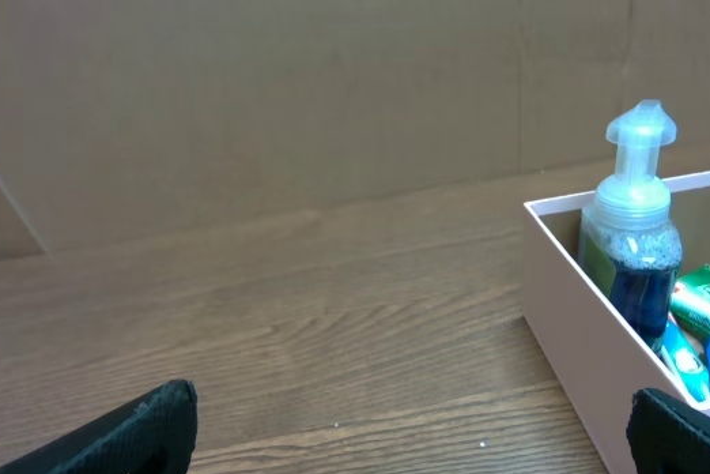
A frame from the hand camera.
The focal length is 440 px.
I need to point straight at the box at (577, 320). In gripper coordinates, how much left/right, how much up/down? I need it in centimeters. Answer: Move the gripper 9.0 centimeters right and 7.3 centimeters down.
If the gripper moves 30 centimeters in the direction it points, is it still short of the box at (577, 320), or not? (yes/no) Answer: no
